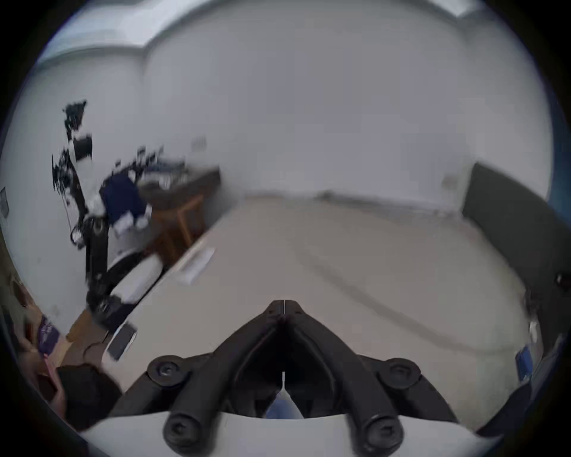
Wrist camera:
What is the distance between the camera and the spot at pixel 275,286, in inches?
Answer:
~25.0 in
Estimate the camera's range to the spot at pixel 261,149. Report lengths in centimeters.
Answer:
~122.3 cm
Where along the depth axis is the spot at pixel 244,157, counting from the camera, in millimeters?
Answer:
~1284 mm
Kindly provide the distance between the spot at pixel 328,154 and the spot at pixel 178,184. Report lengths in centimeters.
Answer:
~116.4 cm
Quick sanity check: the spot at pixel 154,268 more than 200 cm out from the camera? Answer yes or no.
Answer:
no
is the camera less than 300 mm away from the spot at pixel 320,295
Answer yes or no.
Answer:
no
